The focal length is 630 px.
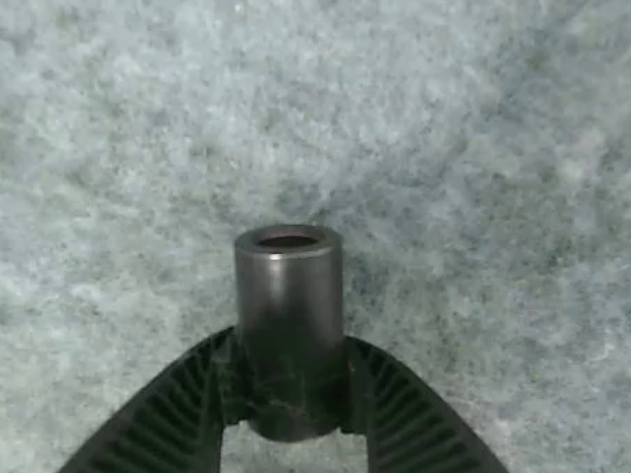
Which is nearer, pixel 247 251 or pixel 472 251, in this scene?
pixel 247 251

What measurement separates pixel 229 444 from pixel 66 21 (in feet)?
0.287

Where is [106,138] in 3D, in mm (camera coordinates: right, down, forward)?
(-39, -18, 120)

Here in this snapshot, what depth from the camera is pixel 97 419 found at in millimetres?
128

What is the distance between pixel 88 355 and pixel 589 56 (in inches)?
4.48

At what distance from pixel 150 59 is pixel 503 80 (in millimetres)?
67

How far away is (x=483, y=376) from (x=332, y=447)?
3.5 cm

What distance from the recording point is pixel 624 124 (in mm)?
123

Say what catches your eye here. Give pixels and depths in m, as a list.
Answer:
- held sleeve [288, 297]: 0.104 m

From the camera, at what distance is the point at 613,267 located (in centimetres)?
12.7

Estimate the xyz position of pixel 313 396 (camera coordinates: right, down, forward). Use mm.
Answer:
(0, 28, 109)

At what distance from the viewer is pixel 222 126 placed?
0.120m

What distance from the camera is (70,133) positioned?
0.119 m

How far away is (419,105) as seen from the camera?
121 millimetres

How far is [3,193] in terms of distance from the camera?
0.120 metres

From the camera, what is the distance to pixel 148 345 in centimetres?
12.6
